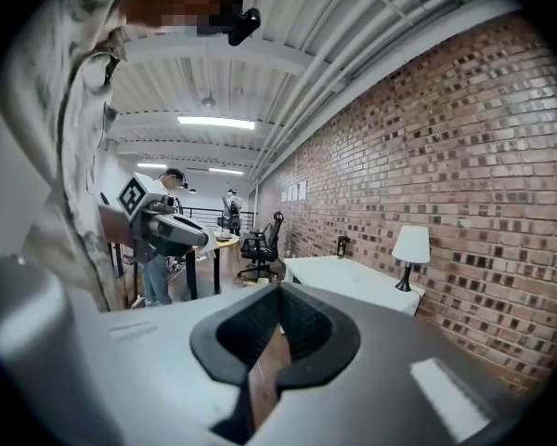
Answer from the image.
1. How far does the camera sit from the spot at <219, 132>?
about 3.17 metres
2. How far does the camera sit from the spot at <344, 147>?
about 1.24 metres
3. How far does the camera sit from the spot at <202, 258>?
about 2.67 metres
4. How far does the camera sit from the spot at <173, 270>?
about 1.93 metres
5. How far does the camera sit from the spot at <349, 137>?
about 1.16 metres
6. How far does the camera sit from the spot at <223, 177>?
about 4.68 metres
